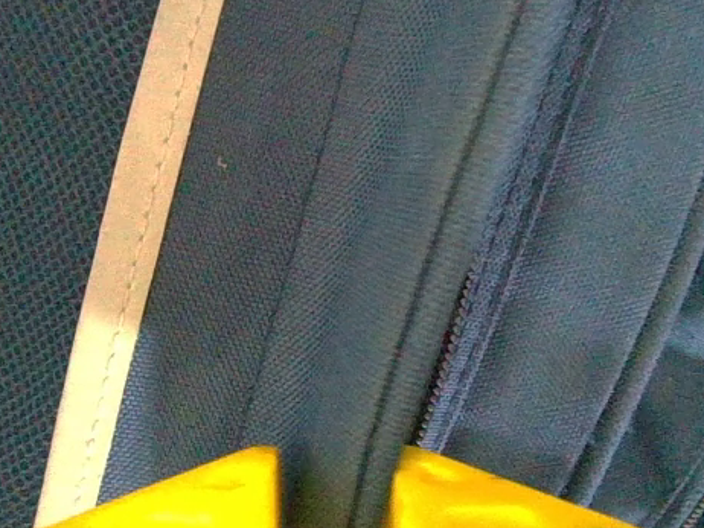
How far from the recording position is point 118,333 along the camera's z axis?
0.351ft

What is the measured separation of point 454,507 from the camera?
0.238ft

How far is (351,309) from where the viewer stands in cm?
9.4

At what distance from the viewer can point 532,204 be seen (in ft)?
0.352

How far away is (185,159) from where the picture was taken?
0.105 meters

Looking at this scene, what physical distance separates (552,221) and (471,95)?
0.038 meters

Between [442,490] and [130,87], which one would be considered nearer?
[442,490]

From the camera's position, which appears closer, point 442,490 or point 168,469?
point 442,490

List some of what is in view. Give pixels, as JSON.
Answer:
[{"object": "zipper", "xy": [457, 330]}]

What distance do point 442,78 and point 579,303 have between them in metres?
0.054

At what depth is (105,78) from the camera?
0.334ft

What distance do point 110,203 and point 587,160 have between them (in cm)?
8.6

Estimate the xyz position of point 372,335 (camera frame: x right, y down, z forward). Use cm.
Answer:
(0.3, 1.0, 8.8)

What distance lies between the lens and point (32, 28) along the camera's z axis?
0.101 meters

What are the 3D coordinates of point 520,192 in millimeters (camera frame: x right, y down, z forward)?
(28, -12, 103)

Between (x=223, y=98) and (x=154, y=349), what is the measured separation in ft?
0.155

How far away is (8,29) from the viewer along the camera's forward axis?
10.2cm
